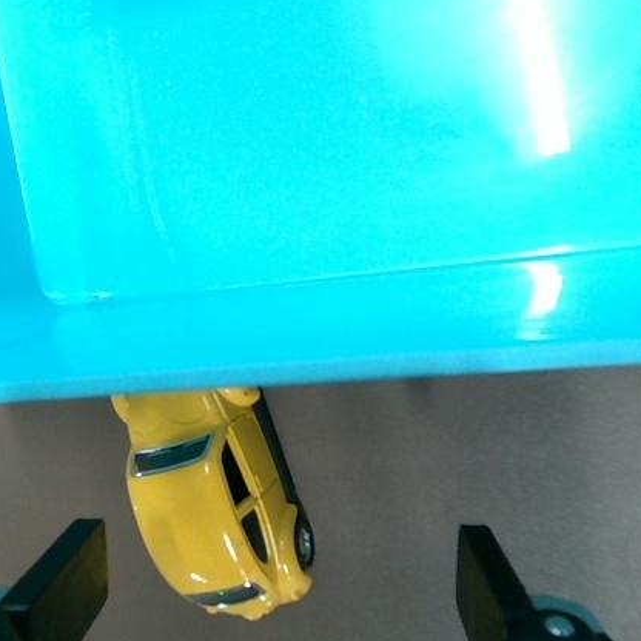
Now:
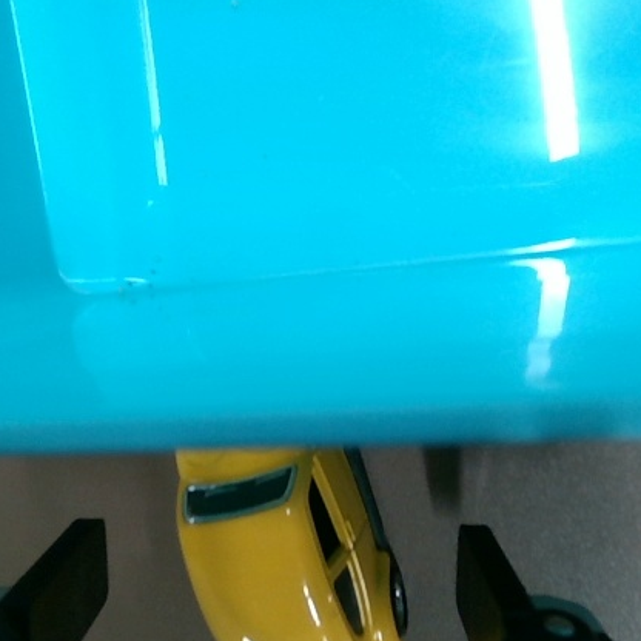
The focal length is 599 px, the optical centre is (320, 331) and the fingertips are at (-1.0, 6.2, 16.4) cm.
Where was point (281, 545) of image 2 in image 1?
[201, 492]
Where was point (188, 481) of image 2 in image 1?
[136, 446]
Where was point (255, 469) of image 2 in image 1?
[184, 436]
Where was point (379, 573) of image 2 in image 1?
[285, 519]
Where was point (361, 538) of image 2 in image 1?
[269, 490]
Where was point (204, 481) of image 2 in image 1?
[147, 446]
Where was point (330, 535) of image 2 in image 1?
[240, 485]
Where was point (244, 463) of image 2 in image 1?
[176, 431]
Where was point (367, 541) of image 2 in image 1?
[275, 494]
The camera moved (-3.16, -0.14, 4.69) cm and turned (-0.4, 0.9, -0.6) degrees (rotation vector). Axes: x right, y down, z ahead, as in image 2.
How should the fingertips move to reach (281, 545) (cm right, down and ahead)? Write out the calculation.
In image 1: (201, 492)
Lens distortion: small
Without the rotation = (201, 492) rotated by (0.4, -0.9, 0.6) degrees = (190, 487)
Disparity in x = 190 - 281 = -91 px
Pixels from centre = 190 - 320 = -130 px
Depth = (focal length * move right - pixels from centre * move ahead) / disparity = (599 * (-3.16) - (-130) * 4.69) / (-91) = (-1892.84 - (-609.7)) / (-91) = -1283.14 / (-91) = 14.1 cm
Right of the camera = (x - centre x) * depth / focal length = (281 - 320) * 14.1 / 599 = -0.9 cm
Down from the camera = (y - centre y) * depth / focal length = (545 - 331) * 14.1 / 599 = 5.0 cm
From the fingertips = (right, down, depth) - fingertips = (-0.9, 5.0, 14.1) - (-1.0, 6.2, 16.4) = (0.1, -1.2, -2.3) cm
Would closing now pinch that exact spot? maybe
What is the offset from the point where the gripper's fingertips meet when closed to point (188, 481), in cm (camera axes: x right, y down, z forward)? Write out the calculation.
In image 1: (136, 446)
Lens distortion: small
Without the rotation = (136, 446) rotated by (0.4, -0.9, 0.6) degrees = (125, 440)
Disparity in x = 125 - 188 = -63 px
Pixels from centre = 125 - 320 = -195 px
Depth = (focal length * move right - pixels from centre * move ahead) / disparity = (599 * (-3.16) - (-195) * 4.69) / (-63) = (-1892.84 - (-914.55)) / (-63) = -978.29 / (-63) = 15.5 cm
Right of the camera = (x - centre x) * depth / focal length = (188 - 320) * 15.5 / 599 = -3.4 cm
Down from the camera = (y - centre y) * depth / focal length = (481 - 331) * 15.5 / 599 = 3.9 cm
From the fingertips = (right, down, depth) - fingertips = (-3.4, 3.9, 15.5) - (-1.0, 6.2, 16.4) = (-2.4, -2.3, -0.9) cm
Would closing now pinch that exact spot? no
